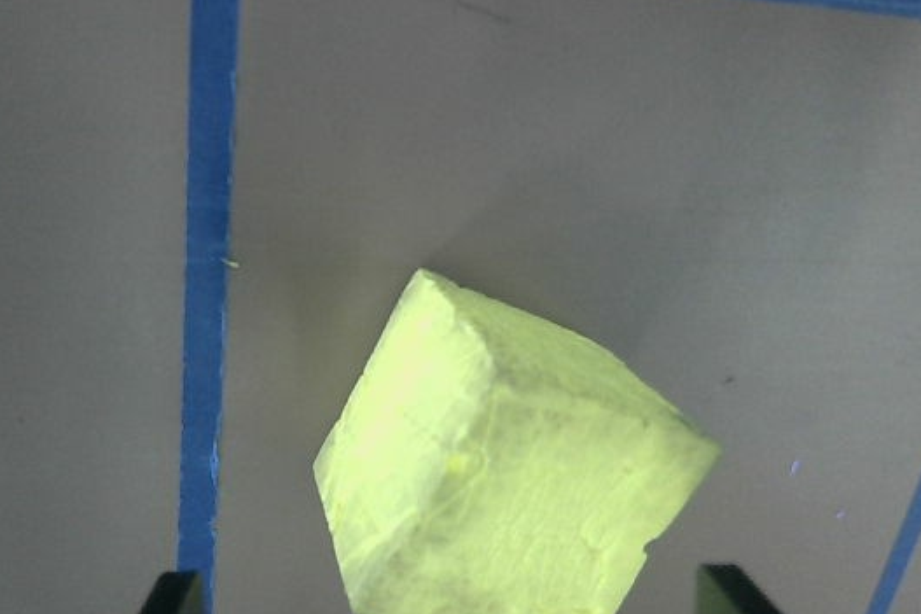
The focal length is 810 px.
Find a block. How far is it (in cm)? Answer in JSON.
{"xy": [502, 469], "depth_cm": 15.8}
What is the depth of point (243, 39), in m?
0.175
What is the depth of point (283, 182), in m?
0.189
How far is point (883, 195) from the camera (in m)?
0.226
